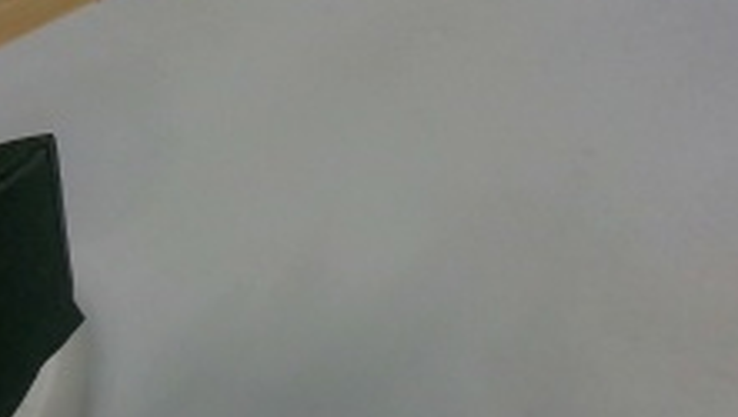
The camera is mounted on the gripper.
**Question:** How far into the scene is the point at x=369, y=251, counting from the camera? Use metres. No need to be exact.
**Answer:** Roughly 0.26m from the viewpoint.

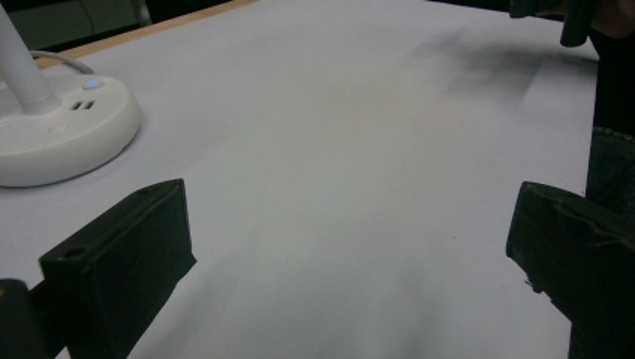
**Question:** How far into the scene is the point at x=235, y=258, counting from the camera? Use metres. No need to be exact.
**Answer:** Roughly 0.18m from the viewpoint.

